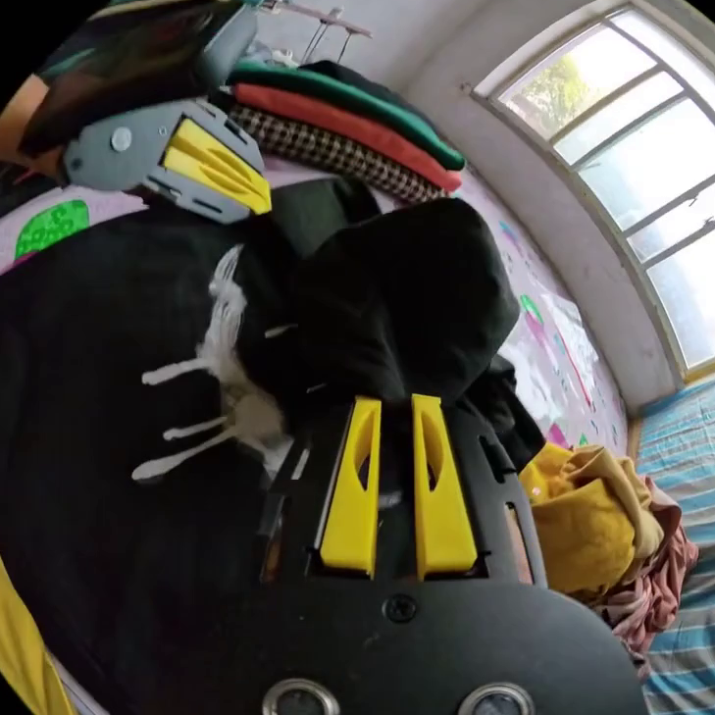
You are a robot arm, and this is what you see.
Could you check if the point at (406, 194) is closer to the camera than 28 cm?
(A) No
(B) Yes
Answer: A
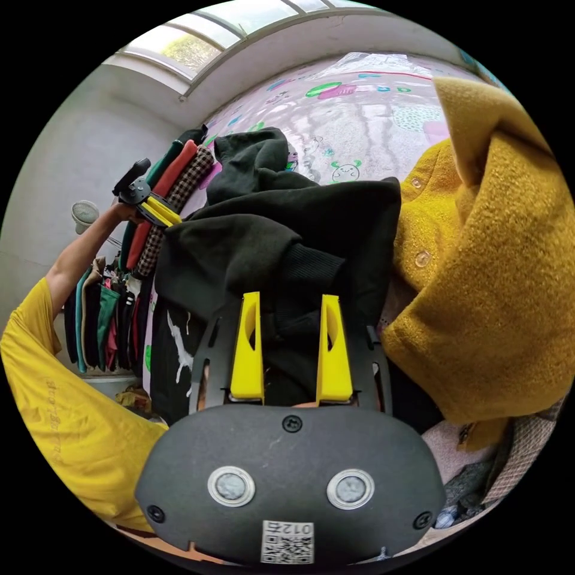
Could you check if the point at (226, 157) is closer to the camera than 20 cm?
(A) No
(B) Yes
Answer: A
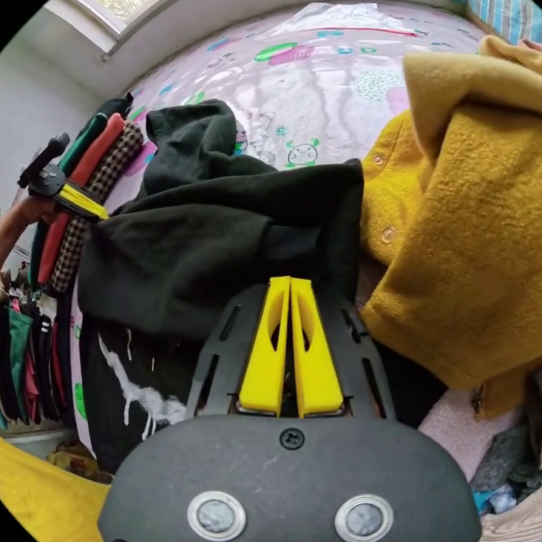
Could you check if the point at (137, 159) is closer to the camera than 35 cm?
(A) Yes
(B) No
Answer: B
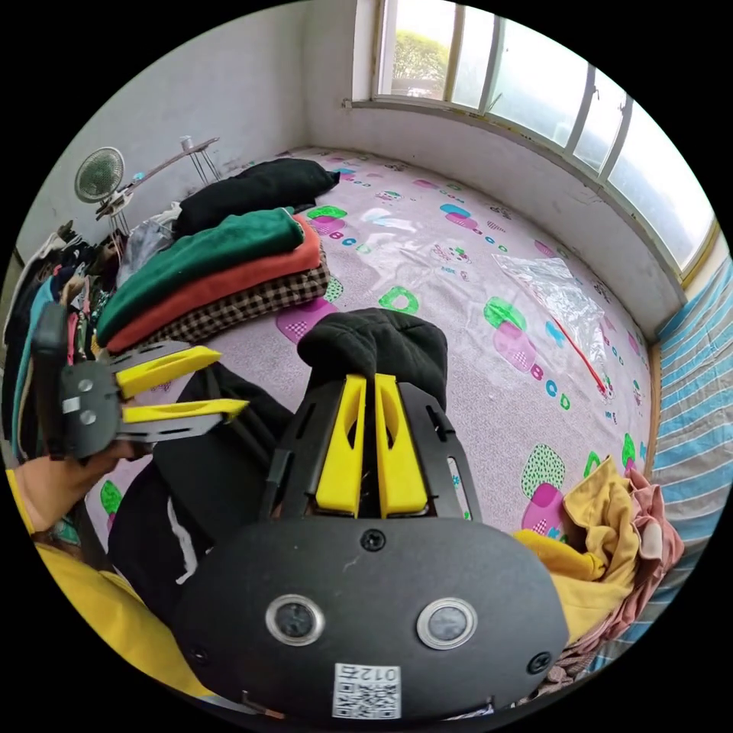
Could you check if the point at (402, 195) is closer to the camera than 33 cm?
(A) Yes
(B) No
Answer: B
